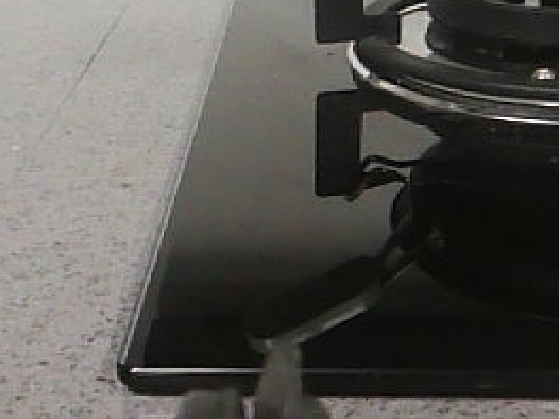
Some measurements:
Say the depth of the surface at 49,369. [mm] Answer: Approximately 258 mm.
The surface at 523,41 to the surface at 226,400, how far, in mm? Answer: Somewhere around 311 mm.
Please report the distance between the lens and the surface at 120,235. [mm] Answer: It's 323 mm away.
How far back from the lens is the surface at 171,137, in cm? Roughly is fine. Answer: Maybe 40 cm.
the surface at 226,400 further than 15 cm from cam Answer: No
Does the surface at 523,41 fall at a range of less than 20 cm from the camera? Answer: No
